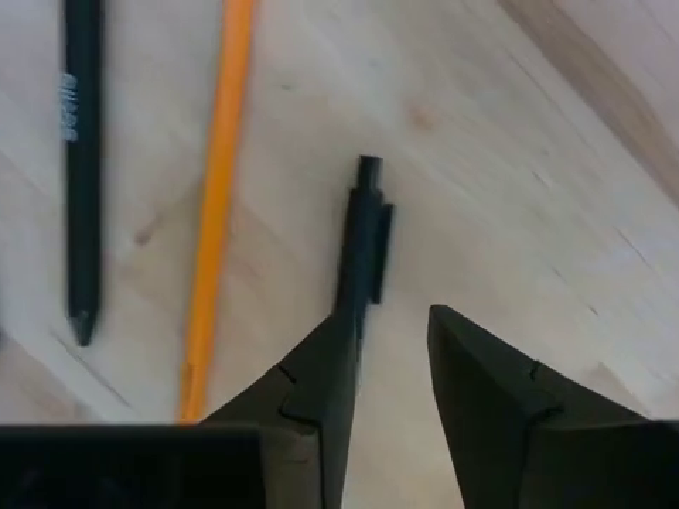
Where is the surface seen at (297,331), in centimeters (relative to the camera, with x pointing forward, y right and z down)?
(14.4, -1.3, 2.4)

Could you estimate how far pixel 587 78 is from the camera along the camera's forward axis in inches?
4.71

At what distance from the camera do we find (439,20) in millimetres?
121

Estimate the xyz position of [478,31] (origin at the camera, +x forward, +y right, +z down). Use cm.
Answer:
(12.1, 3.7, -5.9)

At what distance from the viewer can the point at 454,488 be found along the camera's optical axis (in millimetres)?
149

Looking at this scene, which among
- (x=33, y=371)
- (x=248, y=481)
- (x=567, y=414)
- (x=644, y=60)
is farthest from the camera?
(x=33, y=371)

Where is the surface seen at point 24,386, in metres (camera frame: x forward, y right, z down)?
(0.160, -0.107, 0.045)

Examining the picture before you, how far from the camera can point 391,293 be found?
0.14 metres

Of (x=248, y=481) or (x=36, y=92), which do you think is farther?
(x=36, y=92)

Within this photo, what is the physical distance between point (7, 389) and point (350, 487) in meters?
0.12

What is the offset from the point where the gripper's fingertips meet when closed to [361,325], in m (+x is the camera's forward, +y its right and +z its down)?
(0.031, -0.008, 0.003)

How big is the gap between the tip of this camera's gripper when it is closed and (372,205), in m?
0.04

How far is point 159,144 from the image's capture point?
0.451 feet

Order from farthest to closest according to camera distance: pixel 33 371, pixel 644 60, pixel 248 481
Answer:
pixel 33 371
pixel 644 60
pixel 248 481

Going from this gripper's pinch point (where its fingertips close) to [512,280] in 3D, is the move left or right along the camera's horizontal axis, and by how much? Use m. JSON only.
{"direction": "right", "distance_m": 0.036}

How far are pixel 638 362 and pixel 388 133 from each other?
10.1cm

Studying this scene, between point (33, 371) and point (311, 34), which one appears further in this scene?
point (33, 371)

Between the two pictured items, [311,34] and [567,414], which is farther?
[311,34]

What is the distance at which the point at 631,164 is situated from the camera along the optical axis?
4.83 inches

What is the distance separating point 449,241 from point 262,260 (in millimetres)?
56

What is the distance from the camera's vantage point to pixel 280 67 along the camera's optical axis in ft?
0.42

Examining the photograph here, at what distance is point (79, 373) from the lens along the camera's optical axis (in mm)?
157

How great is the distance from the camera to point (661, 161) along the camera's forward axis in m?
0.12

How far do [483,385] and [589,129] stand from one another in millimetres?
87

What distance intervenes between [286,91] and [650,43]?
98 millimetres

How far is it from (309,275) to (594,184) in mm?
86

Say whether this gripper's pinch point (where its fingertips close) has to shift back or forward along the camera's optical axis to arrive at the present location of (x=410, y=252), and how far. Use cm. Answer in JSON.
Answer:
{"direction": "forward", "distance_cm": 2.6}
